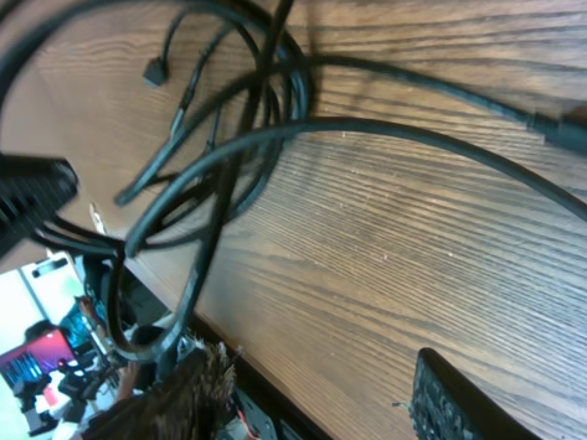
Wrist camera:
Point column 112, row 97 or point column 195, row 56, which one's closer? Answer: Point column 195, row 56
Determine whether point column 314, row 346 is located at a distance greater than 22 centimetres from the camera. (Y/N) Answer: Y
Range to point column 111, row 164? Answer: About 62.7 centimetres
what is distance of point column 439, row 91 to the camera Answer: About 15.3 centimetres
Is it the case that point column 99, row 15 lies farther from the camera than point column 287, row 164? (Y/N) Answer: Y
Point column 111, row 164 to point column 99, row 15, how far? Answer: About 25.5 centimetres
